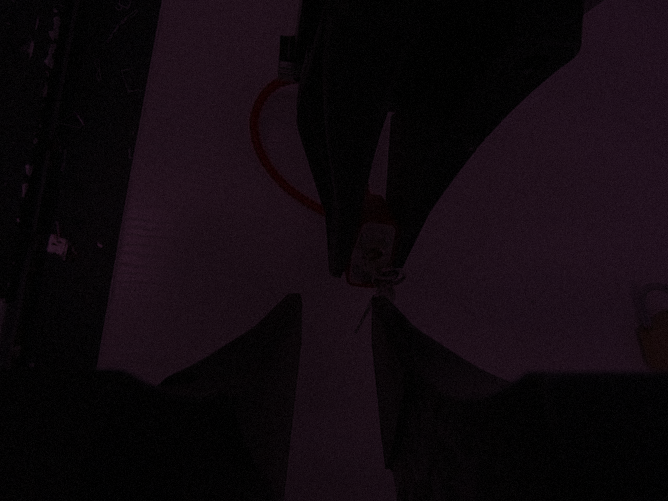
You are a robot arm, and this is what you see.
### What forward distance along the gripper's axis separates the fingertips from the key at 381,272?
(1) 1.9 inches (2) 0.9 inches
(2)

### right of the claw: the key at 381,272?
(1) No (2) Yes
(2)

